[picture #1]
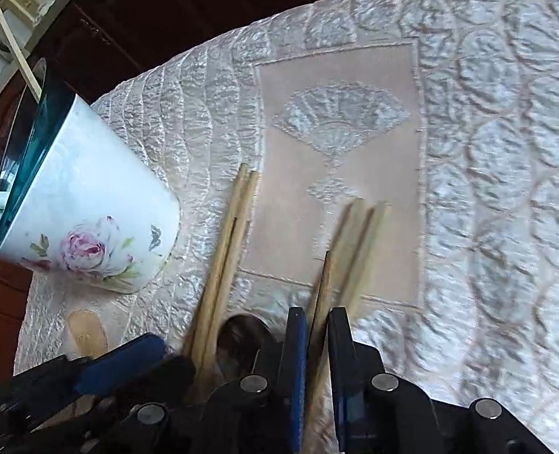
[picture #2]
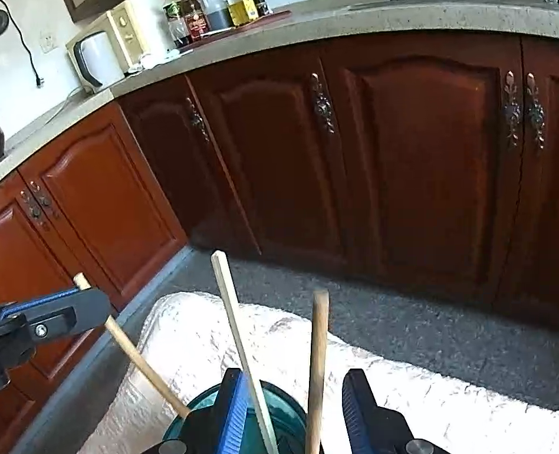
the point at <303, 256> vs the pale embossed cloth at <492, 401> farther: The point at <303, 256>
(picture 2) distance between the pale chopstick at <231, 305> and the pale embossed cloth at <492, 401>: 21 centimeters
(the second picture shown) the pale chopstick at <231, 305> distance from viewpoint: 19 centimeters
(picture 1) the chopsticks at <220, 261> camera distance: 18 centimeters
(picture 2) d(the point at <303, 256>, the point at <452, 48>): 78 centimeters
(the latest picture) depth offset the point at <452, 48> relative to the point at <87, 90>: -80 centimeters
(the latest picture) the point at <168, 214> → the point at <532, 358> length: 133 centimeters
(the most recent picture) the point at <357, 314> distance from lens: 104 centimeters
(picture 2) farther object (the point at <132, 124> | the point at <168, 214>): The point at <168, 214>
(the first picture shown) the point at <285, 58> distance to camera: 18 centimeters
